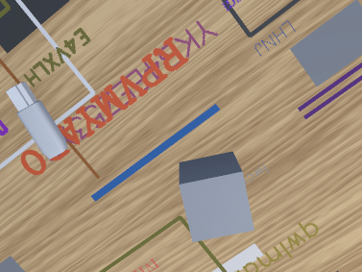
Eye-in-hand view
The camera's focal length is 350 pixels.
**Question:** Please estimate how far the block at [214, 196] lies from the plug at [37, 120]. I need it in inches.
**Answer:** 4.7 in.

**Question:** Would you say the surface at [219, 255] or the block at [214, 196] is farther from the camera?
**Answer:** The surface at [219, 255].

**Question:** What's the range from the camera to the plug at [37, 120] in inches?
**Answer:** 8.7 in.

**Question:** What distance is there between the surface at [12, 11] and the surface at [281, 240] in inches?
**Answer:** 9.3 in.

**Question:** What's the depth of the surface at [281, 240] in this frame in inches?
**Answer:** 10.1 in.

